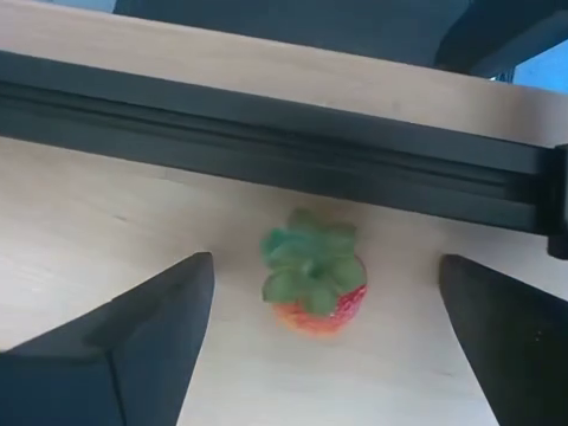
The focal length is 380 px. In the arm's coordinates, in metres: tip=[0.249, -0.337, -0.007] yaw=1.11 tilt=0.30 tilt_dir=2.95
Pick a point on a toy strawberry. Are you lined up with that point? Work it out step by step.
Toy strawberry: at (315, 284)
Going straight down, the gripper lands at: (335, 278)
Gap right in the picture ≈ -0.005 m
Gap up in the picture ≈ 0.001 m
Picture right, in the arm's axes = (cos(yaw), sin(yaw)) = (cos(1.11), sin(1.11)) = (0.445, 0.896)
Picture up, in the arm's axes = (-sin(yaw), cos(yaw)) = (-0.896, 0.445)
Move = gap right · picture right + gap up · picture up = -0.005 · (0.445, 0.896) + 0.001 · (-0.896, 0.445) = (-0.003, -0.004) m
Target = tip + move = (0.249, -0.337) + (-0.003, -0.004) = (0.246, -0.341) m
Distance to move = √((-0.003)² + (-0.004)²) = 0.005 m
Lined up (within 0.02 m)? 0.005 < 0.02, so yes
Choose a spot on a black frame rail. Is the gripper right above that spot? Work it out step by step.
Black frame rail: at (225, 124)
Going straight down, the gripper lands at: (335, 278)
Gap right in the picture ≈ -0.025 m
Gap up in the picture ≈ 0.039 m
Picture right, in the arm's axes = (cos(yaw), sin(yaw)) = (cos(1.11), sin(1.11)) = (0.445, 0.896)
Picture up, in the arm's axes = (-sin(yaw), cos(yaw)) = (-0.896, 0.445)
Move = gap right · picture right + gap up · picture up = -0.025 · (0.445, 0.896) + 0.039 · (-0.896, 0.445) = (-0.046, -0.005) m
Target = tip + move = (0.249, -0.337) + (-0.046, -0.005) = (0.203, -0.342) m
Distance to move = √((-0.046)² + (-0.005)²) = 0.046 m
Lined up (within 0.02 m)? 0.046 ≥ 0.02, so no
